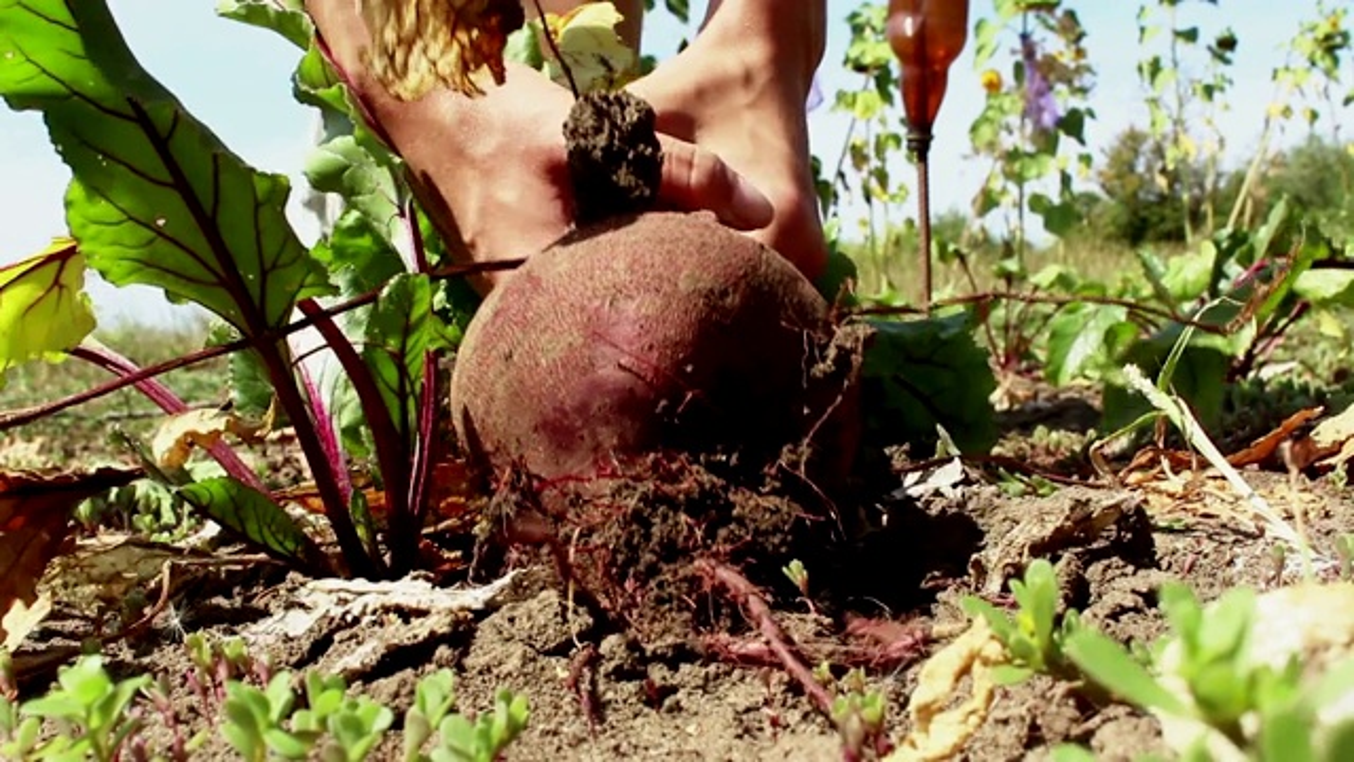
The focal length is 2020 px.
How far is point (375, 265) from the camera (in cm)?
78.5
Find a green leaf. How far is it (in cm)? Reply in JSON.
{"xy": [403, 346], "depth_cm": 68.9}
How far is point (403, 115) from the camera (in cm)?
74.9
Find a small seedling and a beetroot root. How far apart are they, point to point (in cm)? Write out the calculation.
Small seedling: pixel (1031, 625), depth ≈ 48.0 cm
Beetroot root: pixel (650, 352), depth ≈ 63.5 cm
Gap in the image plane ≈ 11.4 cm
Depth gap = 63.5 − 48.0 = 15.5 cm
Total distance = √(gap in the image plane² + depth gap²) = √(11.4² + 15.5²) = 19.2 cm
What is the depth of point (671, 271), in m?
0.645
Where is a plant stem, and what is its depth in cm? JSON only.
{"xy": [373, 418], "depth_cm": 68.6}
